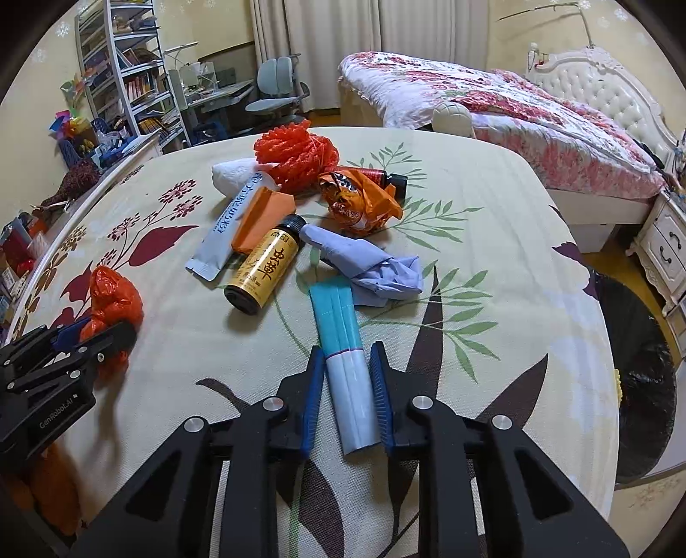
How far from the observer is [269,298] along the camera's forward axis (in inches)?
5.97

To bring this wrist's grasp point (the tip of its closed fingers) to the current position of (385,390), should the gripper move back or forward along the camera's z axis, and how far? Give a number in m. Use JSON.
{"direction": "back", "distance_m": 0.039}

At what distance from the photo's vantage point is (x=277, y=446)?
0.064m

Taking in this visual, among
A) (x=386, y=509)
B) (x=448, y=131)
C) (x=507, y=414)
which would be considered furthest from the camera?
(x=448, y=131)

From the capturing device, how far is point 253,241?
0.547 feet

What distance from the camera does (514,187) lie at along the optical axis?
8.73 inches

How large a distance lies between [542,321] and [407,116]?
569 millimetres

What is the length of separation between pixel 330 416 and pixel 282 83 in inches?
101.96

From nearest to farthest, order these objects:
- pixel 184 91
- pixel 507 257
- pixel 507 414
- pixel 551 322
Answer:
pixel 507 414, pixel 551 322, pixel 507 257, pixel 184 91

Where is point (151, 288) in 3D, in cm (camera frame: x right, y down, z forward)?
(-15.4, 0.0, 16.6)

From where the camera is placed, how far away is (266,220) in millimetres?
175

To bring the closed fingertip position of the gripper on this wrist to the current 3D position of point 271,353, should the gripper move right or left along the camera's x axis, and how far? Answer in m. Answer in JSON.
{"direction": "left", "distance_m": 0.040}

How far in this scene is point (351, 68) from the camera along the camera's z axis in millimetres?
1203

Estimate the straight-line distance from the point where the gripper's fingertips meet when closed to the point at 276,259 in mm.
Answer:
70

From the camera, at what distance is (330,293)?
0.142 metres

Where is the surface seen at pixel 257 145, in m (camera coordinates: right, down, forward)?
(-0.071, -0.115, 0.181)

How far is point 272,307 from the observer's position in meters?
0.148

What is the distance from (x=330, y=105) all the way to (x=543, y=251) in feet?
9.501

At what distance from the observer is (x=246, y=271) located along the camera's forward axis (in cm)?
13.7

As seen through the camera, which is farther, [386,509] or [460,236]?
[460,236]

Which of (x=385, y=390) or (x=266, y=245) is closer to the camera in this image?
(x=385, y=390)

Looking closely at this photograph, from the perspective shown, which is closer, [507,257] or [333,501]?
[333,501]

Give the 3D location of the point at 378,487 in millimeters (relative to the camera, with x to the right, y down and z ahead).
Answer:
(14, 84, 88)

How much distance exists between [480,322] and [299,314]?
0.102 m

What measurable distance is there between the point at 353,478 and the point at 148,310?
0.172 m

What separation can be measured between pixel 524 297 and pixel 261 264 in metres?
0.162

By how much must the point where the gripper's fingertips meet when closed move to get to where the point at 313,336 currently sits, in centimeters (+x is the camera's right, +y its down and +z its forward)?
(-1.8, -1.2, 0.6)
